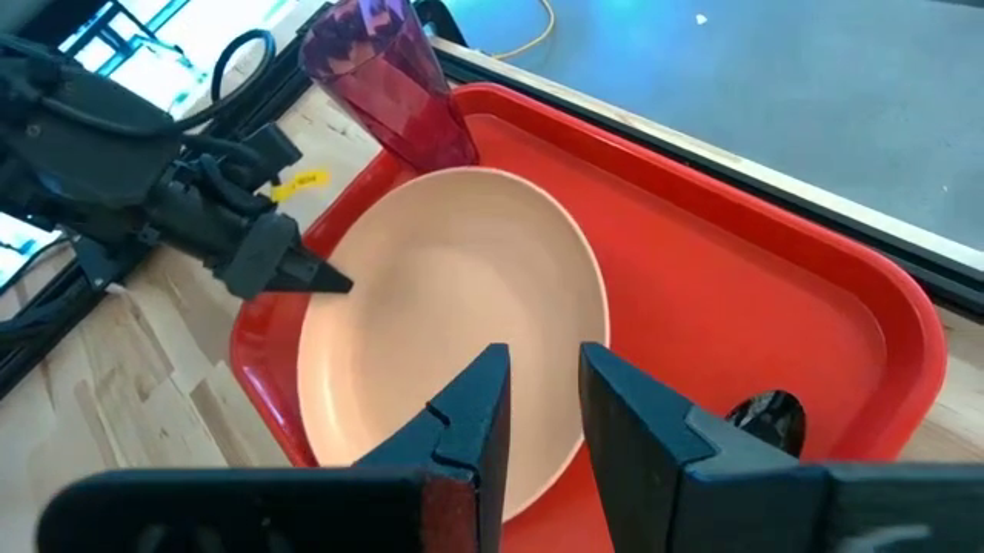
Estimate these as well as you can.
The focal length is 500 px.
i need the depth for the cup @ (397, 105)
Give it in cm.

36.0 cm.

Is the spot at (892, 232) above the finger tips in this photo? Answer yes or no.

Yes.

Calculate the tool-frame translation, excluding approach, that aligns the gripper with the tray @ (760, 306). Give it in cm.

To center the tray @ (760, 306) on the tool axis, the gripper moves 16.0 cm right and 7.7 cm down.

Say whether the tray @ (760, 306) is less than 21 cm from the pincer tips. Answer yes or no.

No.

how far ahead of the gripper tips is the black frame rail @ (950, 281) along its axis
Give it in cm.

Around 17.7 cm forward.

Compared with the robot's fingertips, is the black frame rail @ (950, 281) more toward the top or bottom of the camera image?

The black frame rail @ (950, 281) is closer to the top edge than the robot's fingertips.

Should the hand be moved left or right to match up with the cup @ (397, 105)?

Left, as far as I can tell.

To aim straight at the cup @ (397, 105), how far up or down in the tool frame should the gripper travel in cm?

4.6 cm up relative to the gripper axis.

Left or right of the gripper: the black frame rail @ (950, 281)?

It's right for the black frame rail @ (950, 281).

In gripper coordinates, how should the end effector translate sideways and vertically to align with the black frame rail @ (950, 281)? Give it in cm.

Move the gripper 25.4 cm right and 4.9 cm down.

